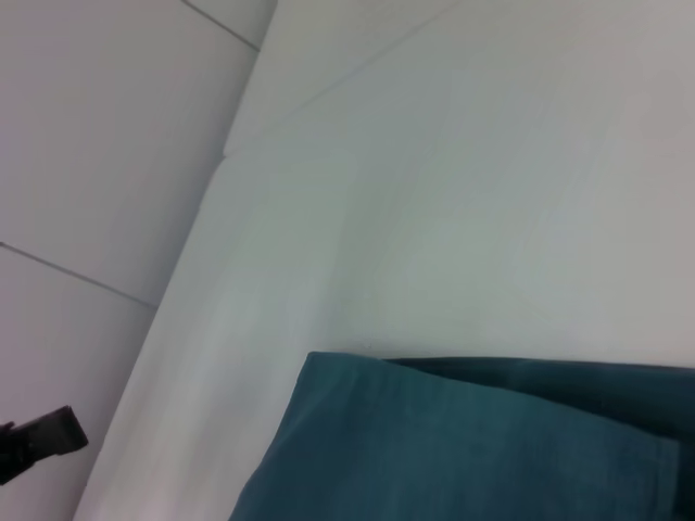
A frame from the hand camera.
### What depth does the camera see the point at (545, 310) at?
Roughly 28.2 cm.

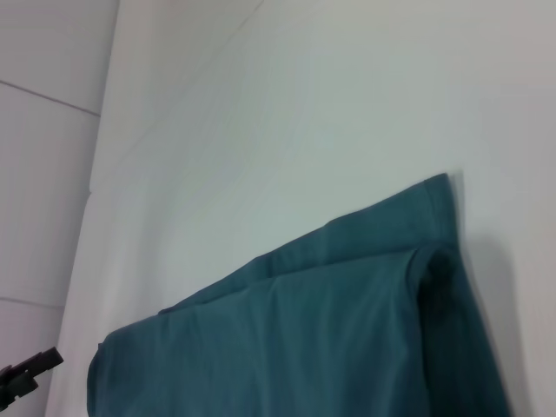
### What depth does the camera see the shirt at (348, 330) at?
Roughly 27.9 cm.

